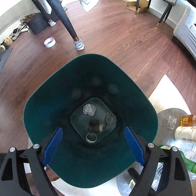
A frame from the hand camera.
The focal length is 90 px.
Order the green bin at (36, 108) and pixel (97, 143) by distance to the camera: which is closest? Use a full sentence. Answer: Looking at the green bin at (36, 108) and pixel (97, 143), the camera sits closer to the green bin at (36, 108).
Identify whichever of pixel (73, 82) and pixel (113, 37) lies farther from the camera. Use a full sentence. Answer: Between pixel (73, 82) and pixel (113, 37), the object deeper in the scene is pixel (113, 37).
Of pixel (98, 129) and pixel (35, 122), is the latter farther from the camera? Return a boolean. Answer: False
